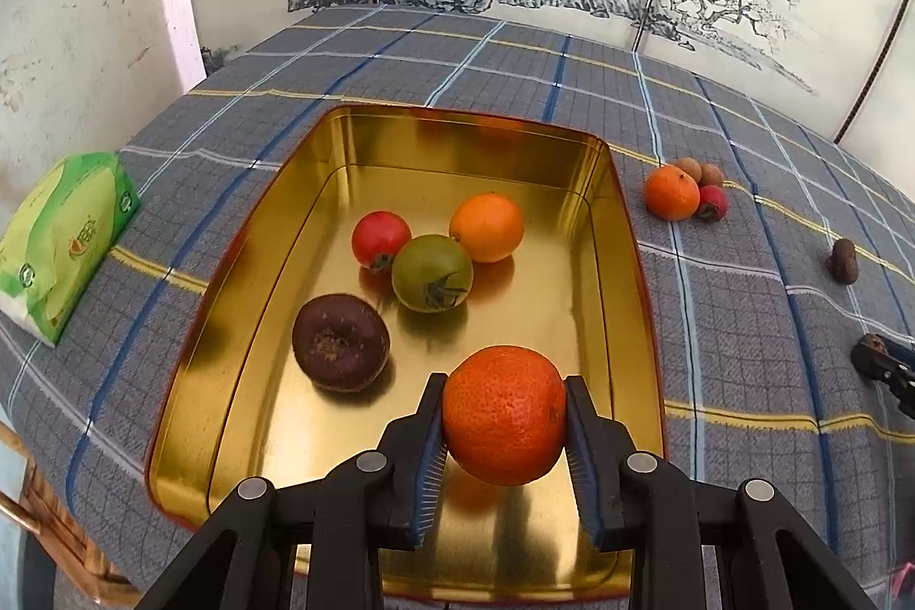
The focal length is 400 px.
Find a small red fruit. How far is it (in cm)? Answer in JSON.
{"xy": [381, 232], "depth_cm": 18.9}
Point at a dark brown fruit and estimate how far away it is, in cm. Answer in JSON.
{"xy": [341, 341], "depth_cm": 15.1}
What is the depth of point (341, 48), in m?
0.401
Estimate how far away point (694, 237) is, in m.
0.264
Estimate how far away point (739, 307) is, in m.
0.229
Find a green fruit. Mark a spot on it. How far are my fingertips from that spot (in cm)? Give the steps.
Where the fingertips would meet: at (503, 385), depth ≈ 13.1 cm
Green fruit: at (432, 273), depth ≈ 17.4 cm
Ahead = object depth − fingertip depth = 17.4 − 13.1 = 4.3 cm
Right of the fingertips ≈ -3.1 cm
Down from the fingertips ≈ -3.8 cm
Distance = √(ahead² + right² + down²) = √(4.3² + (-3.1)² + (-3.8)²) = 6.5 cm
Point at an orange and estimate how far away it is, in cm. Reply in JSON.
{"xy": [504, 397], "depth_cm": 9.3}
